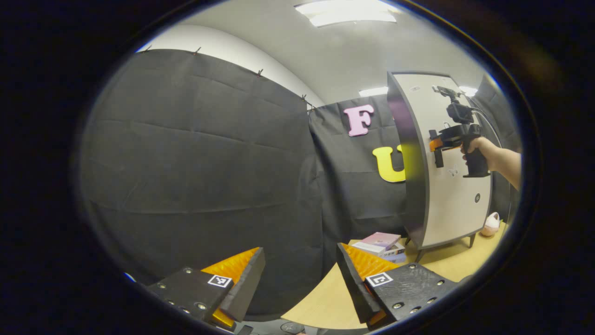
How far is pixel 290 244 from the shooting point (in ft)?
2.728

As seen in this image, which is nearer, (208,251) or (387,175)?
(208,251)

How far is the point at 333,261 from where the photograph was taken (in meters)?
1.015

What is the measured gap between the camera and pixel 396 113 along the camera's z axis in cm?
59.1

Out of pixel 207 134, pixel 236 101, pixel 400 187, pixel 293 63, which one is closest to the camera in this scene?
pixel 207 134

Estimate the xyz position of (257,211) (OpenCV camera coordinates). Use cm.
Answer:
(-20.5, 25.0, 72.2)

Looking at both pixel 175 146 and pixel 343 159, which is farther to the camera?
pixel 343 159

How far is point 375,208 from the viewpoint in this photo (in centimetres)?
94.8

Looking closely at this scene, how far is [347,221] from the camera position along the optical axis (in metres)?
1.035

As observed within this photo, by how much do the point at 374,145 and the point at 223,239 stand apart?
123.8 centimetres

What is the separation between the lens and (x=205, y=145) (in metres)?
0.568

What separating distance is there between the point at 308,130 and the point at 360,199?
84.0cm

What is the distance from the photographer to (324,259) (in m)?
1.072

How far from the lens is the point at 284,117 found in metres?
1.070

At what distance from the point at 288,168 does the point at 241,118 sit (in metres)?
0.477

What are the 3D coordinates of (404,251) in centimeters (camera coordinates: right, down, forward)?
(53.0, 46.3, 47.2)

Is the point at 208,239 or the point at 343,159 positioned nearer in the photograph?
the point at 208,239

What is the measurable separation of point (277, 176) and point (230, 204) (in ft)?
1.192

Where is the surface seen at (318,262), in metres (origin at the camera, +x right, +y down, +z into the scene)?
(0.170, 0.850, 0.960)

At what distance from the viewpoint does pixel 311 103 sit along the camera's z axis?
5.134ft

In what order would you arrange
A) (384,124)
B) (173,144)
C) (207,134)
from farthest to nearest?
1. (384,124)
2. (207,134)
3. (173,144)

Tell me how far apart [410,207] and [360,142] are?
0.760 metres

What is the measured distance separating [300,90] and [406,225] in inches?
95.53
